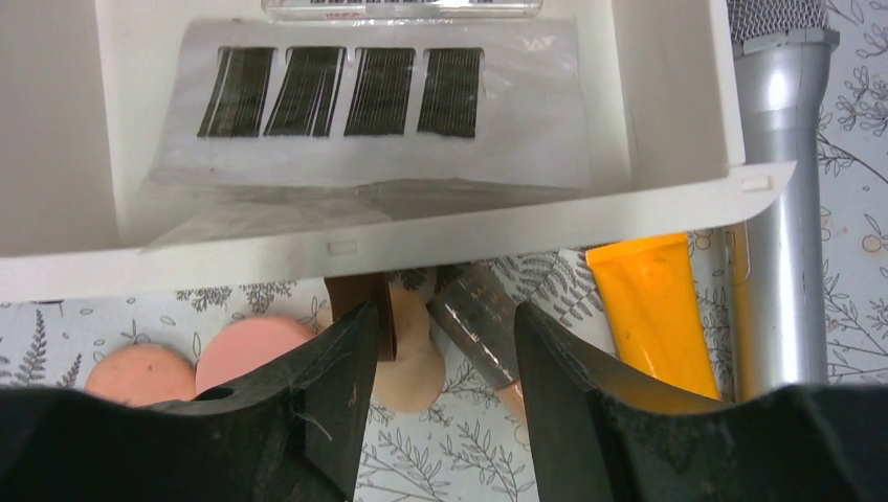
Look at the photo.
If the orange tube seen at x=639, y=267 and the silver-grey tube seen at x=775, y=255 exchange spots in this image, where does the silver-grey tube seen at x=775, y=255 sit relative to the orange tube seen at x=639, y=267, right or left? left
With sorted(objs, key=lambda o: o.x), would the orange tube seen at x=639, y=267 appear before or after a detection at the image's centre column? after
